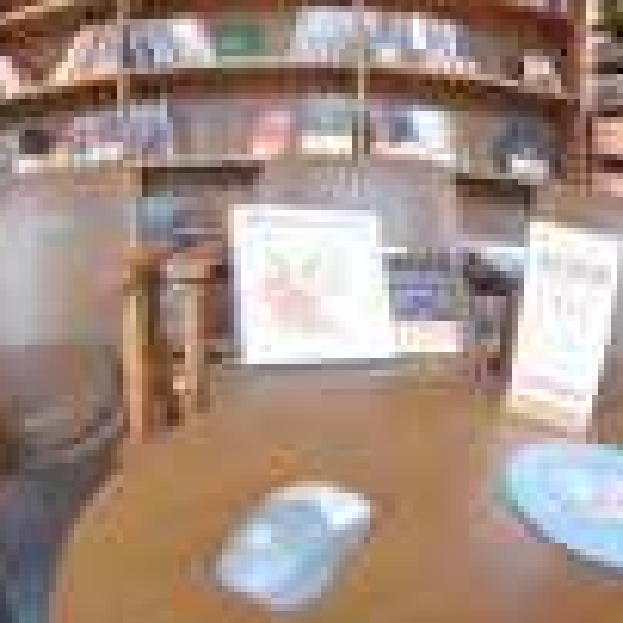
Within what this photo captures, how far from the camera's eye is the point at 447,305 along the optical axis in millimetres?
1072

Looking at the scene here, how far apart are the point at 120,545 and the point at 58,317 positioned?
2.925 ft

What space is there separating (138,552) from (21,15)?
2196 millimetres

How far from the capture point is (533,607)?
291 millimetres

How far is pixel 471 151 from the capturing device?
85.54 inches

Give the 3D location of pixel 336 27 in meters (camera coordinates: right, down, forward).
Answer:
(0.107, -1.070, 1.795)

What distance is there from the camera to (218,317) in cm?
226.1

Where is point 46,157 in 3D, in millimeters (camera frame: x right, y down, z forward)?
(-1074, -708, 2018)

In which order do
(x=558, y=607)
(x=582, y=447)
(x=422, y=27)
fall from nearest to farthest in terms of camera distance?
1. (x=558, y=607)
2. (x=582, y=447)
3. (x=422, y=27)

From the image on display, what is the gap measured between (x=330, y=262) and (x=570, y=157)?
1.52 metres

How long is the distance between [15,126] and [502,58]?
2099 millimetres

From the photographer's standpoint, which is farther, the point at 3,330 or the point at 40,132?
the point at 40,132

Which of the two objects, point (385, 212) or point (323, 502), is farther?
point (385, 212)

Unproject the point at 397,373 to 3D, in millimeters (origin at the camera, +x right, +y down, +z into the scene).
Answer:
(150, 102, 924)

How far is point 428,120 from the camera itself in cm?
190.5

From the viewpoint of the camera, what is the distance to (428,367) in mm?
961

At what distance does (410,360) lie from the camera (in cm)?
99.3

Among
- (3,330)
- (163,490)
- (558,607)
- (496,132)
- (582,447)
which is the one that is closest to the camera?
(558,607)

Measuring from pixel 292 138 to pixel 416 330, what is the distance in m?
1.39

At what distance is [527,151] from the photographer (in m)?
2.02

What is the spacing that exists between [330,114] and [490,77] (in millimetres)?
633

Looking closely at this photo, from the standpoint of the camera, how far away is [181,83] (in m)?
2.08

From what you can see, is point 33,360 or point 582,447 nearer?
point 582,447
